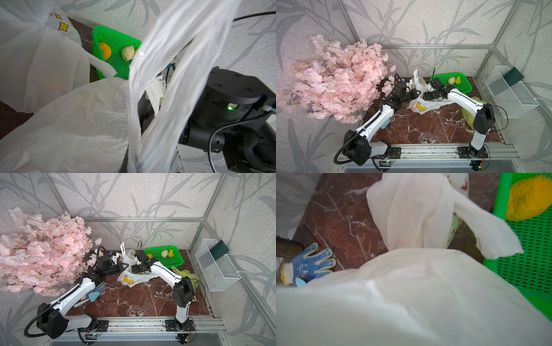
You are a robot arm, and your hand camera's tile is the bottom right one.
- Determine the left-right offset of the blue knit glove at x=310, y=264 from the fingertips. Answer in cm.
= left by 34.9
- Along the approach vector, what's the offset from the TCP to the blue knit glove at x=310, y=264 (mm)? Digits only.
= 227
